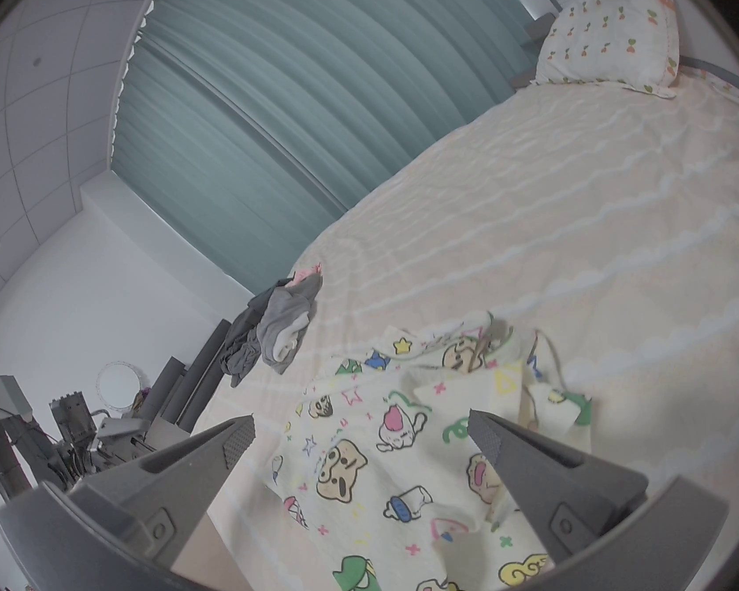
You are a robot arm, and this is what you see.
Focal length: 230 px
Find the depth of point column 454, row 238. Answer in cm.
34.8 cm
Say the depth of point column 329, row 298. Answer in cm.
55.8 cm
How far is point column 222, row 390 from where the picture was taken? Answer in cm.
75.6 cm
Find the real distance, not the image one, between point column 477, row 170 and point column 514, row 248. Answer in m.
0.316 m
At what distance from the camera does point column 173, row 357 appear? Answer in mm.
1673 mm
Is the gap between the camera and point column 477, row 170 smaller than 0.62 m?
yes
